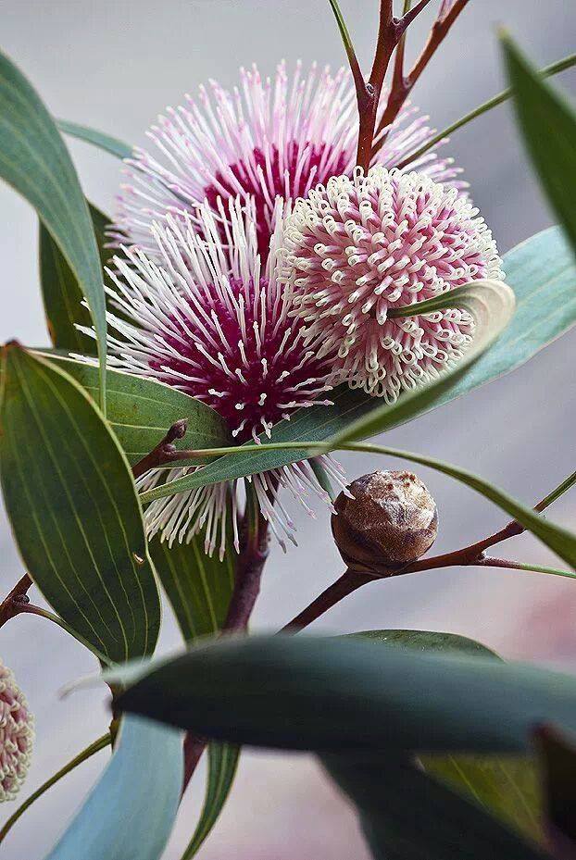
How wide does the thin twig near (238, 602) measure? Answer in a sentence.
It measures about 0.2 in.
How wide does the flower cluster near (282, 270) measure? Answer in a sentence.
It measures about 2.7 in.
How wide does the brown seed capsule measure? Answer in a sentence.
It measures about 0.8 in.
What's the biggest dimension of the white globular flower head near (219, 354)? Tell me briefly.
Approximately 2.4 in.
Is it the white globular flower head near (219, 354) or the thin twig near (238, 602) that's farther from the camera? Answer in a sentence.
The thin twig is further.
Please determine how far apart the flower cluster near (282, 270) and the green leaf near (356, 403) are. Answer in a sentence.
I'd say 1.1 in.
